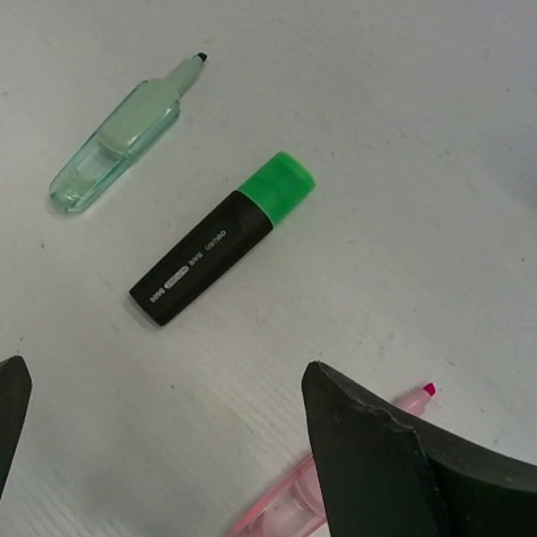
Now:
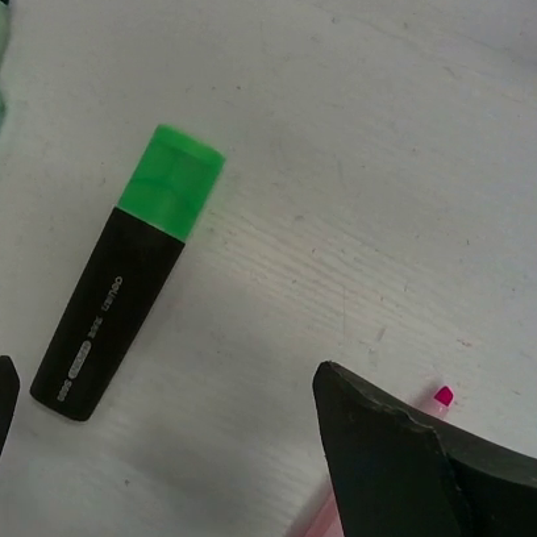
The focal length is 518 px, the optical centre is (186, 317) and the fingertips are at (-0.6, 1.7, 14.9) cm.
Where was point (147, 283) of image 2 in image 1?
[239, 244]
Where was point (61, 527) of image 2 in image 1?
[110, 406]
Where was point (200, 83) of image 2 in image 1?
[309, 143]
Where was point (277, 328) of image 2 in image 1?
[316, 309]
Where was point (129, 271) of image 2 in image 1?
[232, 229]
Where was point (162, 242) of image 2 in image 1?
[259, 220]
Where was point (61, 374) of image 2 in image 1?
[159, 283]
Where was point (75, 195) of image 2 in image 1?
[204, 181]
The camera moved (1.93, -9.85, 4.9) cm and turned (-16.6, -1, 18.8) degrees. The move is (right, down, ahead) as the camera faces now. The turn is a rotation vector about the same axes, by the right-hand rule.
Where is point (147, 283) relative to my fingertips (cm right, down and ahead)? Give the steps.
Match in image 1: (239, 244)
Lens distortion: small
Corrected for the turn = (239, 244) rotated by (16.6, 1, -18.8) degrees = (198, 65)
Parallax in y = 65 − 283 = -218 px
Pixels from centre = 65 − 317 = -252 px
Depth = (focal length × move down − pixels from centre × move ahead) / parallax = (518 × (-9.85) − (-252) × 4.9) / (-218) = (-5102.3 − (-1234.8)) / (-218) = -3867.5 / (-218) = 17.7 cm
Right of the camera = (x − centre x) × depth / focal length = (147 − 186) × 17.7 / 518 = -1.3 cm
Down from the camera = (y − centre y) × depth / focal length = (283 − 317) × 17.7 / 518 = -1.2 cm
From the fingertips = (right, down, depth) − fingertips = (-1.3, -1.2, 17.7) − (-0.6, 1.7, 14.9) = (-0.7, -2.9, 2.8) cm
Between the fingers? no
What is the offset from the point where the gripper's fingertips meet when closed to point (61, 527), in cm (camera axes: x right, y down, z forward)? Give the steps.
Match in image 1: (110, 406)
Lens distortion: small
Corrected for the turn = (110, 406) rotated by (16.6, 1, -18.8) degrees = (128, 275)
Parallax in y = 275 − 527 = -252 px
Pixels from centre = 275 − 317 = -42 px
Depth = (focal length × move down − pixels from centre × move ahead) / parallax = (518 × (-9.85) − (-42) × 4.9) / (-252) = (-5102.3 − (-205.8)) / (-252) = -4896.5 / (-252) = 19.4 cm
Right of the camera = (x − centre x) × depth / focal length = (61 − 186) × 19.4 / 518 = -4.7 cm
Down from the camera = (y − centre y) × depth / focal length = (527 − 317) × 19.4 / 518 = 7.9 cm
From the fingertips = (right, down, depth) − fingertips = (-4.7, 7.9, 19.4) − (-0.6, 1.7, 14.9) = (-4.1, 6.2, 4.5) cm
Between the fingers? no
